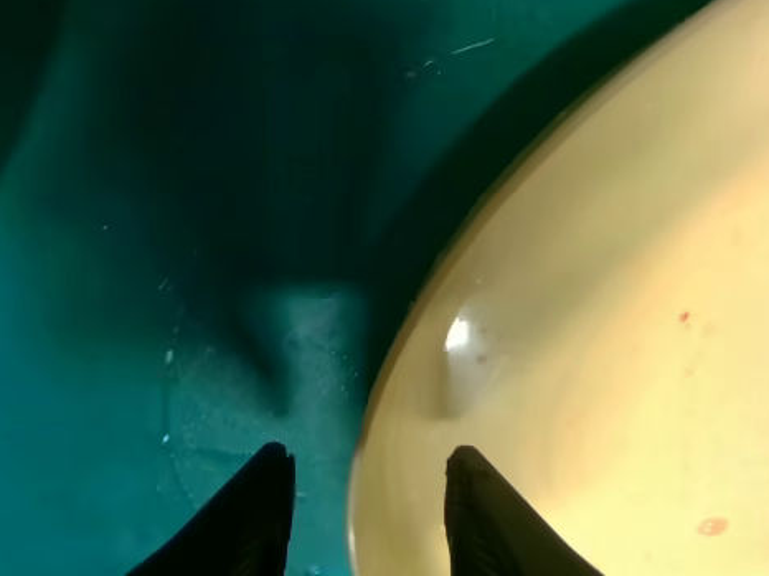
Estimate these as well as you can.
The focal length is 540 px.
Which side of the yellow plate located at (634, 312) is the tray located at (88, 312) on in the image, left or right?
left

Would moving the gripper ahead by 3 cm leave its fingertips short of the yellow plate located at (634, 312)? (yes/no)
no

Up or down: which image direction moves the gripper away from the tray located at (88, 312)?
down

